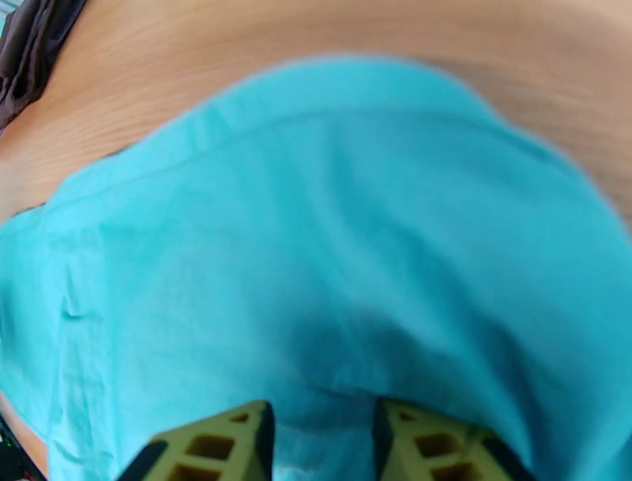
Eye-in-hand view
Please tell me the depth of the point at x=261, y=13 as seen from the camera. A rough figure will do.
126 mm
Which one is deeper in the image, the point at x=211, y=172 or the point at x=68, y=149?
The point at x=68, y=149
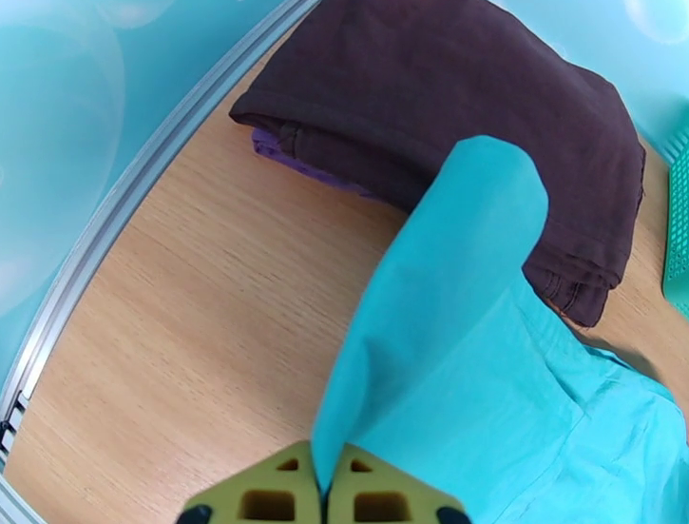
Please tell me the depth of the point at x=253, y=60 as seen from the camera. A rough figure will do.
381 mm
